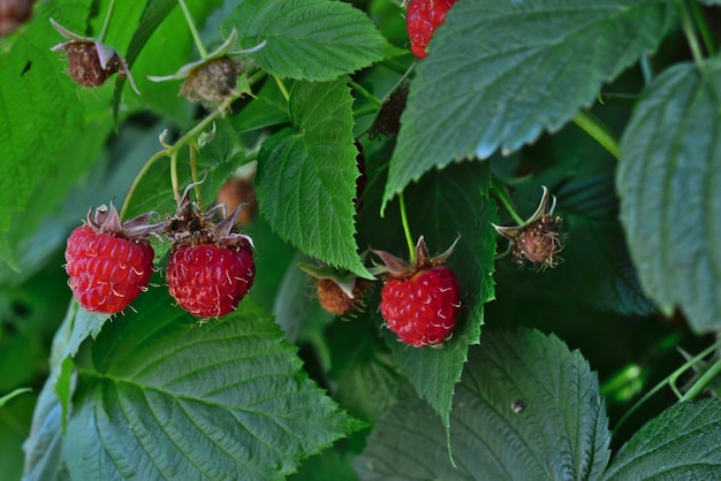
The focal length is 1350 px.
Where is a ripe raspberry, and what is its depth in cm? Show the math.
Position in the image: (207, 260)
Edges: (190, 185), (220, 315)
Size in the image = sqrt((220 - 190)**2 + (315 - 185)**2) = 133 px
Real size ~ 2.9 cm
Distance = focal length * real size / size in the image = 1350 * 2.9 / 133 = 29.4 cm
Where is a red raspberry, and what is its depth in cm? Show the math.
Position in the image: (107, 264)
Edges: (105, 211), (109, 313)
Size in the image = sqrt((109 - 105)**2 + (313 - 211)**2) = 102 px
Real size ~ 2.2 cm
Distance = focal length * real size / size in the image = 1350 * 2.2 / 102 = 29.1 cm
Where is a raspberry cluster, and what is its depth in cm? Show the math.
Position in the image: (130, 260)
Edges: (66, 258), (255, 265)
Size in the image = sqrt((255 - 66)**2 + (265 - 258)**2) = 189 px
Real size ~ 4.1 cm
Distance = focal length * real size / size in the image = 1350 * 4.1 / 189 = 29.3 cm
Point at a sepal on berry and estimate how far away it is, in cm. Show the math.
Position in the image: (212, 73)
Edges: (152, 81), (265, 44)
Size in the image = sqrt((265 - 152)**2 + (81 - 44)**2) = 119 px
Real size ~ 2.4 cm
Distance = focal length * real size / size in the image = 1350 * 2.4 / 119 = 27.2 cm
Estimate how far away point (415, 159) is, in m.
0.24
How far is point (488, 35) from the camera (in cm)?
24.8
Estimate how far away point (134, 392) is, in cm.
33.8
